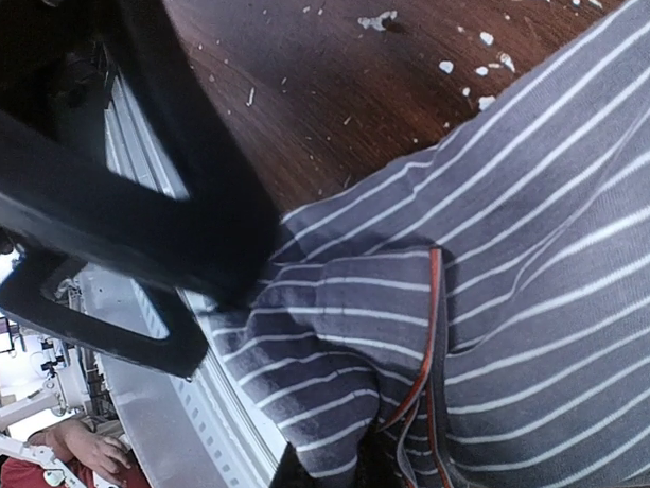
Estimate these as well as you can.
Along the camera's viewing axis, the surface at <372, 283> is 7.8 centimetres out.
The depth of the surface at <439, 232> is 8.0 centimetres.
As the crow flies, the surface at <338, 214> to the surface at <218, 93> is 10.2 centimetres.
